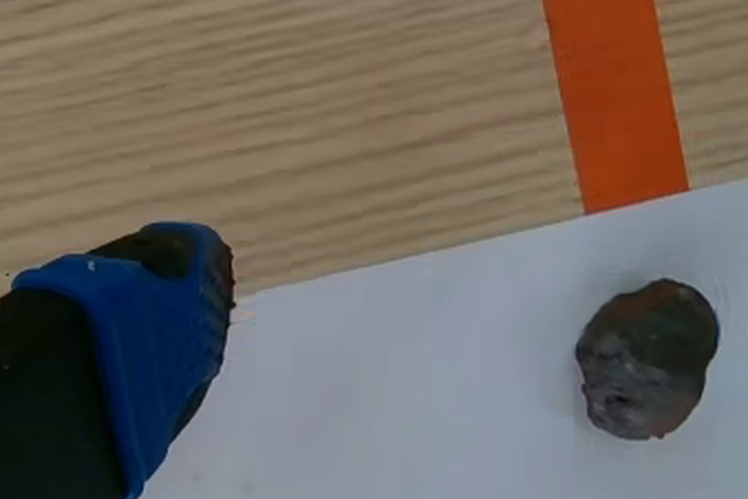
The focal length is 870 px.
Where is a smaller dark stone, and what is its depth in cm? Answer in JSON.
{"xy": [645, 349], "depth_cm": 15.1}
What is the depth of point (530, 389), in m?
0.17
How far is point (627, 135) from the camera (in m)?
0.16
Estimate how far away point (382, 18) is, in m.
0.16
